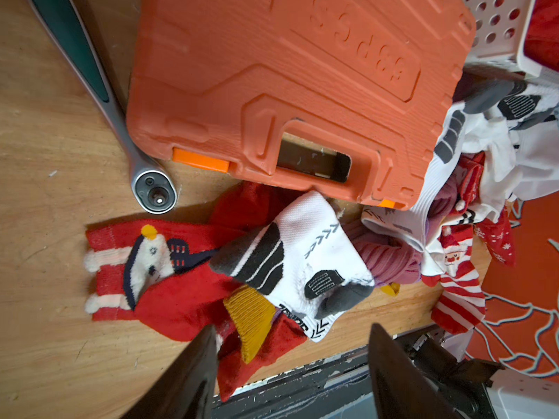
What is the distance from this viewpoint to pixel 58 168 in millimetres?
157

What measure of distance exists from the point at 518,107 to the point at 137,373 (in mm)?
555

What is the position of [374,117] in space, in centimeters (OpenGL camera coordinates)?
(7.9, 7.2, -18.8)

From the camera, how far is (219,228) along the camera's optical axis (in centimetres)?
19.5

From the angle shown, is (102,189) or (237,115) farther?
(102,189)

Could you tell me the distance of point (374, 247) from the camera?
24.8 cm

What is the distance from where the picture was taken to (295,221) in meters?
0.194

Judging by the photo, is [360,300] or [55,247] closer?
[55,247]

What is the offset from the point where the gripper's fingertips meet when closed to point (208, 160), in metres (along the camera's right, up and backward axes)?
(-0.050, 0.077, -0.055)

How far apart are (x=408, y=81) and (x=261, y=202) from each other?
158 mm

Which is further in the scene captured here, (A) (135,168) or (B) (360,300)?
(B) (360,300)

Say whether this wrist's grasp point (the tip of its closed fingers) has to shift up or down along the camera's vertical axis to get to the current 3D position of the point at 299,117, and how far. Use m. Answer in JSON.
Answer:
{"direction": "up", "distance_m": 0.106}

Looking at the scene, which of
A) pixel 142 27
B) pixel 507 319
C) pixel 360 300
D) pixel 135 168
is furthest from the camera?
pixel 507 319

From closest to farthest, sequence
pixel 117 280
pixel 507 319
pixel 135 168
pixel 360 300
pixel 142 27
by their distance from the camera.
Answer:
pixel 142 27 < pixel 135 168 < pixel 117 280 < pixel 360 300 < pixel 507 319

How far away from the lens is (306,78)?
153 mm

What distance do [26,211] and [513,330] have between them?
927 mm

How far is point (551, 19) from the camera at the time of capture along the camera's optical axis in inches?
10.57

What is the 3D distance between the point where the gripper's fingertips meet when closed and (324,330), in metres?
0.231

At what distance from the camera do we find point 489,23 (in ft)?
0.738

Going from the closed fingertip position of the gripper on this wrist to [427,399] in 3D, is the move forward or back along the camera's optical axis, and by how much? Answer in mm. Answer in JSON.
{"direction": "back", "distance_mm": 36}

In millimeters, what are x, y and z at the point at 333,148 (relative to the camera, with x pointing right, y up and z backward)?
(45, 48, -191)

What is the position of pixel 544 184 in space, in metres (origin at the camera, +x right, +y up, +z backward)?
(0.469, 0.041, -0.389)

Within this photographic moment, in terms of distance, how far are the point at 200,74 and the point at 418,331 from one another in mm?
572

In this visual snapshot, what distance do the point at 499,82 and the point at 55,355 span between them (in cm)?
45.8

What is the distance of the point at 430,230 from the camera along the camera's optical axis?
336 millimetres

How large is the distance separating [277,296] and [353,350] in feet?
0.862

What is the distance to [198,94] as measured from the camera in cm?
12.9
